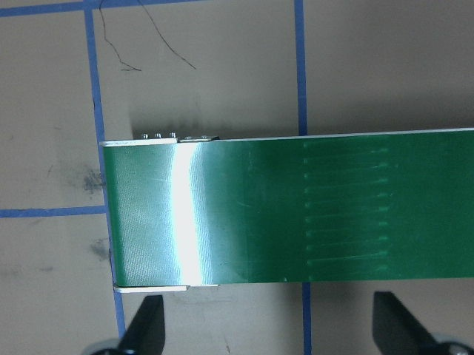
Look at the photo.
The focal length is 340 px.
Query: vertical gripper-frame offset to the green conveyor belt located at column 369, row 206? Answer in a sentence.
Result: That's 0.4 inches up, gripper frame.
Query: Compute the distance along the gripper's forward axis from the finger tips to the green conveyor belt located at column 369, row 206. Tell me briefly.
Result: 7.4 inches from the fingertips.
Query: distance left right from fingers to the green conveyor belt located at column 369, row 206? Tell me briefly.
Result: 4.7 inches to the right, roughly.
